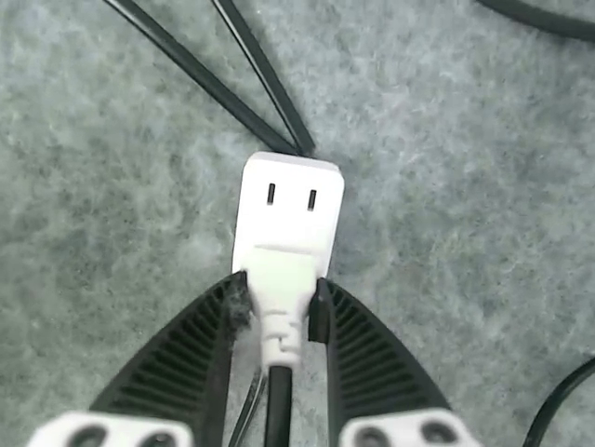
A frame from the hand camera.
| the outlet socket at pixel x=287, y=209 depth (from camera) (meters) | 0.124 |
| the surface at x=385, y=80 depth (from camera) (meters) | 0.136 |
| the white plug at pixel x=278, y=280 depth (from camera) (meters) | 0.123 |
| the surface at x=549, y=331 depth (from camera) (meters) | 0.157 |
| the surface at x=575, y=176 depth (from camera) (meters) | 0.146 |
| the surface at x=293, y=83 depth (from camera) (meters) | 0.135 |
